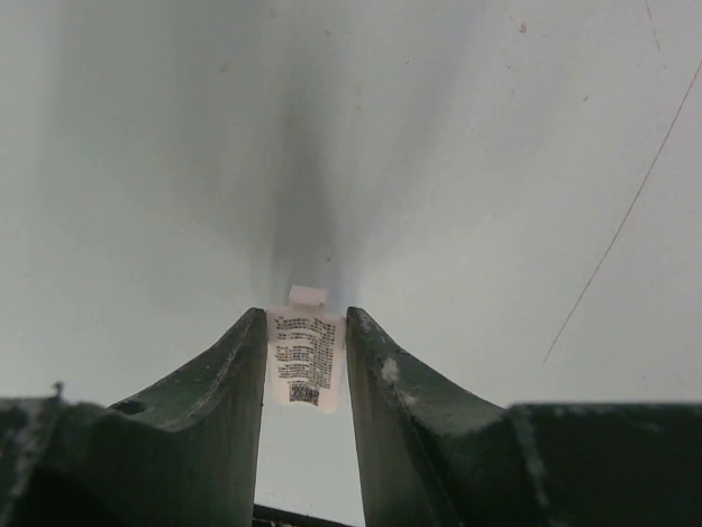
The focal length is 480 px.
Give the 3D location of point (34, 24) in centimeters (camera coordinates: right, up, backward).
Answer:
(-9.3, 7.0, -13.2)

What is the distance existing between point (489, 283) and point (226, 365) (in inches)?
4.09

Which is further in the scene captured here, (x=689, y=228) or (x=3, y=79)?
(x=689, y=228)

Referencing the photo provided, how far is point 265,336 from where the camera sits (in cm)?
13.6

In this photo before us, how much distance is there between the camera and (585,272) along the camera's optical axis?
0.17 m

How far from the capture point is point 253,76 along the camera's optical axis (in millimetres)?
142

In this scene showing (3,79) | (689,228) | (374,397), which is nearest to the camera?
(374,397)

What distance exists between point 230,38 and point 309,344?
0.305 ft

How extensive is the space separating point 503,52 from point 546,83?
0.053ft

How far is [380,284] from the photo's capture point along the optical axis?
16.6cm

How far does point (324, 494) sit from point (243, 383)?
0.432ft

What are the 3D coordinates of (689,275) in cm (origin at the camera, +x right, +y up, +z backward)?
(11.4, -0.4, -17.3)

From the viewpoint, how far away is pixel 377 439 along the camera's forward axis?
78 millimetres

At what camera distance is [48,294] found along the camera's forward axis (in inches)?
6.27

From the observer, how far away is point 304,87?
5.66 inches

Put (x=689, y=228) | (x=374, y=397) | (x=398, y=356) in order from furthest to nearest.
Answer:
(x=689, y=228) > (x=398, y=356) > (x=374, y=397)

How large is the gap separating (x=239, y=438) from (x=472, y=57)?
0.12 m

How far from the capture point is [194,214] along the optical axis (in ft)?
0.51

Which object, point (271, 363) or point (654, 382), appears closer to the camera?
point (271, 363)

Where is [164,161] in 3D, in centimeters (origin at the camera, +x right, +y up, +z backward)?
(-5.9, 3.2, -14.8)

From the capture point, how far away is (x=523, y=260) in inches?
6.57

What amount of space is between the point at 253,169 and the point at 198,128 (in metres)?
0.02
